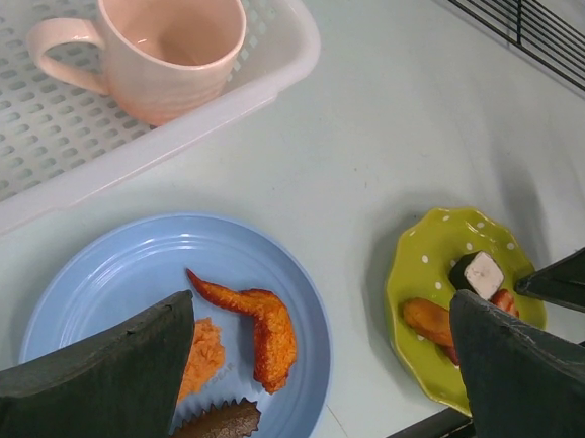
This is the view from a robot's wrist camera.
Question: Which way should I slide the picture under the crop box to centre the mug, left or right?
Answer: right

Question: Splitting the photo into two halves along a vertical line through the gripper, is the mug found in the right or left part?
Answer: left

